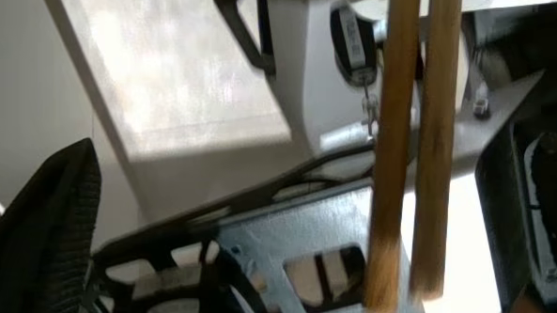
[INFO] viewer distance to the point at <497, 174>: 0.345 m
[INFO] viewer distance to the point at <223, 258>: 0.386 m
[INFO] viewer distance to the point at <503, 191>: 0.350 m
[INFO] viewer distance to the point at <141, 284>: 0.393 m
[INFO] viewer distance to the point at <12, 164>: 0.565 m
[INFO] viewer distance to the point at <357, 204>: 0.360 m
